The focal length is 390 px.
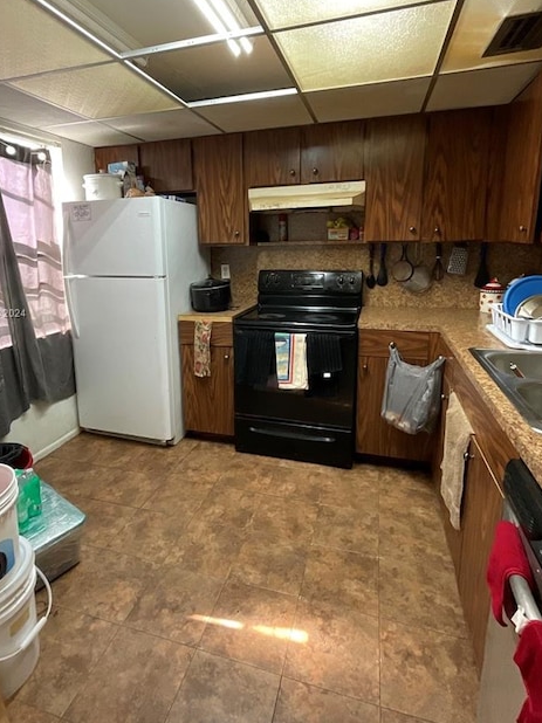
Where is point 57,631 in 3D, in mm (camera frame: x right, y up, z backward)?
(-816, -1004, -1576)

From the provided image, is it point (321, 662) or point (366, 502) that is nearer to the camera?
point (321, 662)

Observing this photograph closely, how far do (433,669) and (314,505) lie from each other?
88 cm

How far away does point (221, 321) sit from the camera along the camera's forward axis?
2620mm

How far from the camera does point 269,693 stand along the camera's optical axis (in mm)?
1402

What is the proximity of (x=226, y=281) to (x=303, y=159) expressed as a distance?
1018 mm

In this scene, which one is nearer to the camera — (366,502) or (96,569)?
(96,569)

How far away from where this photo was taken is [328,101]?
1986mm

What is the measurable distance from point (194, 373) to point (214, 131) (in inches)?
66.2

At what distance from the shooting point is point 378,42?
143 centimetres

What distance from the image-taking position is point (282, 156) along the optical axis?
8.20ft

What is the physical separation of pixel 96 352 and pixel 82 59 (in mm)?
1812

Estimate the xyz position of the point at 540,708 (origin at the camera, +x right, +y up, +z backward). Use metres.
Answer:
(0.39, -0.50, -0.67)

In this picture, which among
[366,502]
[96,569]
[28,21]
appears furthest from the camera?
[366,502]

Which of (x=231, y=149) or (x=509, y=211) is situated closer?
(x=509, y=211)

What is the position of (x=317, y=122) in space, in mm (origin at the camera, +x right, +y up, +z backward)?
(296, 1545, -2349)

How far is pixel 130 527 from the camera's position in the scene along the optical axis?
6.85ft

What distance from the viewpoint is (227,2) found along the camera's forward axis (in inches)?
47.6

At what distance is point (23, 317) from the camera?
2.32 m

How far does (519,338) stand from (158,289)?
1.99 meters

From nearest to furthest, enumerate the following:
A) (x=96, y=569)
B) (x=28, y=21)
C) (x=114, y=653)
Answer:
(x=28, y=21) < (x=114, y=653) < (x=96, y=569)

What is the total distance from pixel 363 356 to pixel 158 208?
1.58m

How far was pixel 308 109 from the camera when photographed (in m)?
2.10
